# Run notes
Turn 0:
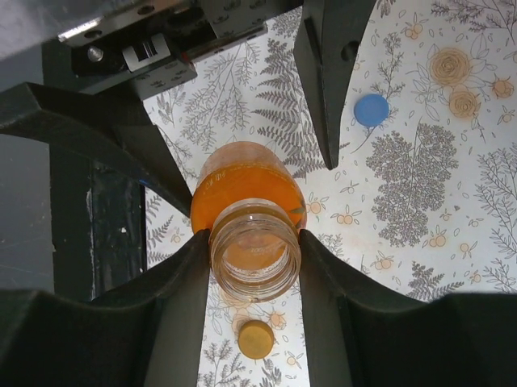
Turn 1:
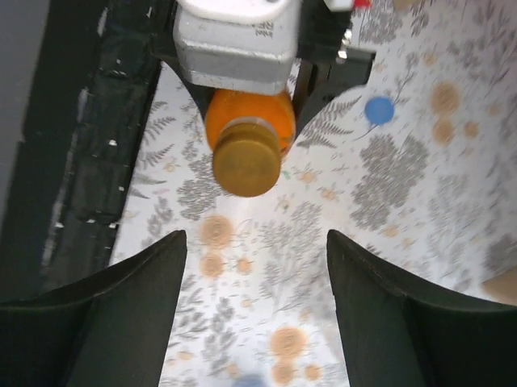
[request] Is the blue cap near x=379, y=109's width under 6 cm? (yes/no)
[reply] Yes
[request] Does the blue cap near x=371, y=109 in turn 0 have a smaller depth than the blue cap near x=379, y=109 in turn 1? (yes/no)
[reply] Yes
